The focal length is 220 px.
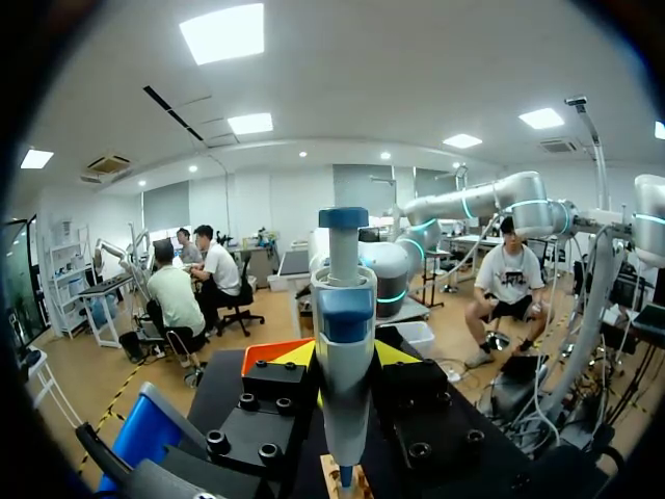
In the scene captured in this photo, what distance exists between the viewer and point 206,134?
238.5 centimetres

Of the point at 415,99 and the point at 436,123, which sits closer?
the point at 415,99

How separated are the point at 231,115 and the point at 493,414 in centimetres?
372.3

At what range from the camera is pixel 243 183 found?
178.67 inches

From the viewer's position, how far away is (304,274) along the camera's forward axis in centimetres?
177.3

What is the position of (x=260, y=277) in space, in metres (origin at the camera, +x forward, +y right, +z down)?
(3.782, -1.482, 0.303)

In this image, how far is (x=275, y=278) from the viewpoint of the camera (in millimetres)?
3711

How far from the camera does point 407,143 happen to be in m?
3.876

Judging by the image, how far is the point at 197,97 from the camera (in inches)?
56.14

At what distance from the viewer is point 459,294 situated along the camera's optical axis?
2.985m

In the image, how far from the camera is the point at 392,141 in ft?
12.446

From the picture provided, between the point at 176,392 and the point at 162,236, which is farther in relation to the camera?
the point at 162,236

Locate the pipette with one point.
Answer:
(343, 333)

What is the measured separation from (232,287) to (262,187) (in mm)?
3306

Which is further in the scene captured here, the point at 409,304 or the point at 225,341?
the point at 409,304

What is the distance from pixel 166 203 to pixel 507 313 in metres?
6.771

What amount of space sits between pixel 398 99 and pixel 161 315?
3335 mm

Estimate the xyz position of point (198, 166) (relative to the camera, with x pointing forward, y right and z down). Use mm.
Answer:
(3526, -2943, -1916)
